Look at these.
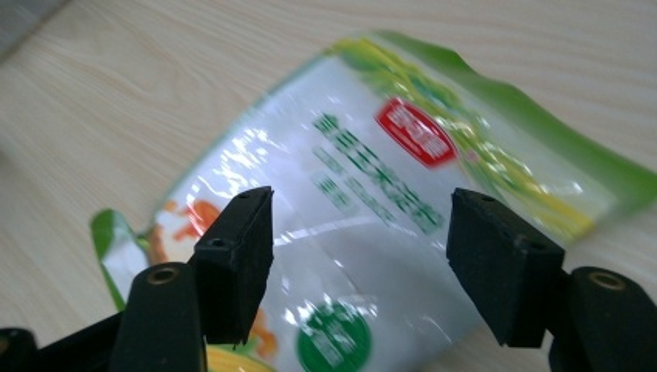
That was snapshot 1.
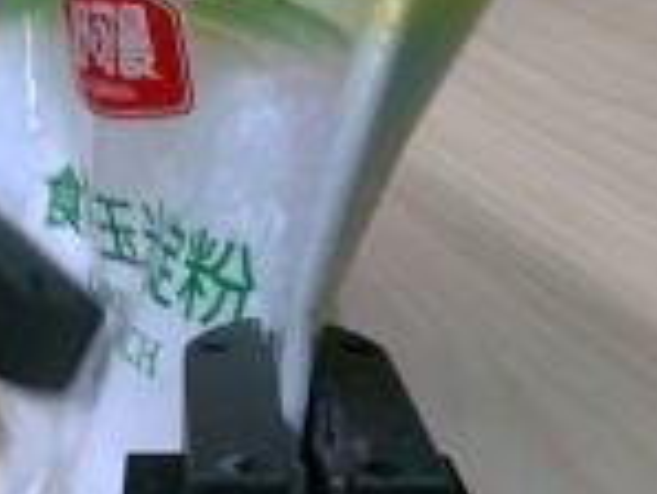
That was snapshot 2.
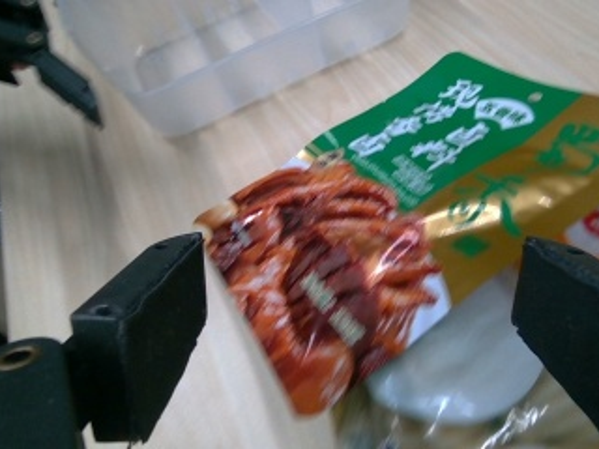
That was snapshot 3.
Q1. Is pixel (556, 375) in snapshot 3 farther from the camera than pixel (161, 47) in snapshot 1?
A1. No

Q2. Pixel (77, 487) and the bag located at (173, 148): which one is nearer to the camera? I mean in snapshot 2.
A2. The bag located at (173, 148)

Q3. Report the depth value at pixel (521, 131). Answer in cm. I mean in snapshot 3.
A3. 22.6 cm

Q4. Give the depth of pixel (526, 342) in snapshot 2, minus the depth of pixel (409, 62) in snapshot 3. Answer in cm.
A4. -4.2 cm

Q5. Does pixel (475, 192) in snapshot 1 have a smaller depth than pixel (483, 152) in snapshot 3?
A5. Yes

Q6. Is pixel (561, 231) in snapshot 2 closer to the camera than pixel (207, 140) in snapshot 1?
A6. No

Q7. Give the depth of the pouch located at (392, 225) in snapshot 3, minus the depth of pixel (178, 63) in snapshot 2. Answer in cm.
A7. 8.0 cm

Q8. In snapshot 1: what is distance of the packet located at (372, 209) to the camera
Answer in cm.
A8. 13.6 cm

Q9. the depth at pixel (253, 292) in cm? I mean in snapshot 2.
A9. 11.3 cm

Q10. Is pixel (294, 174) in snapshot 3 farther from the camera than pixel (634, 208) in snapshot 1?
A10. Yes

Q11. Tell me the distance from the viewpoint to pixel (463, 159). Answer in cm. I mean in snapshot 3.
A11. 22.3 cm

